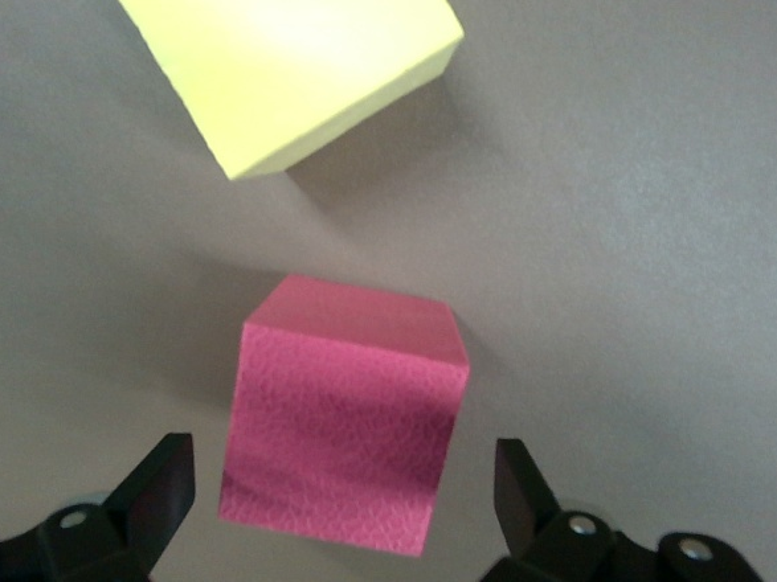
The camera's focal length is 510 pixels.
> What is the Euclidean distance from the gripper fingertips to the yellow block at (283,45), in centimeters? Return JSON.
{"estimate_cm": 12.4}
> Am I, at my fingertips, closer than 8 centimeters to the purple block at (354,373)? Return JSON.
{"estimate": true}
